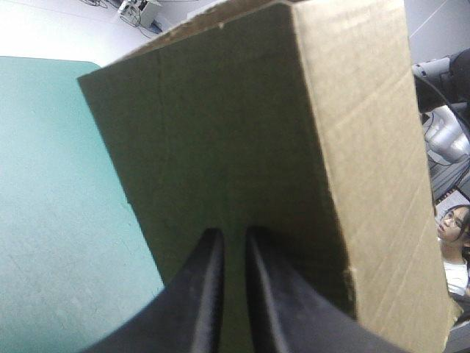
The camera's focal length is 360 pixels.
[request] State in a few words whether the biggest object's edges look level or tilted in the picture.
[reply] Tilted in the picture
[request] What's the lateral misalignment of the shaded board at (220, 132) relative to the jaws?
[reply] Left by 0.2 inches.
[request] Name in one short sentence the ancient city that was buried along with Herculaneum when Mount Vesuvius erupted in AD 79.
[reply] The city was Pompeii.
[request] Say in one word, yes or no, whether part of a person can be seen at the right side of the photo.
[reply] Yes
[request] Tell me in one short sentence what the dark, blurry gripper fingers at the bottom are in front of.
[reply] The gripper fingers are in front of a cardboard box.
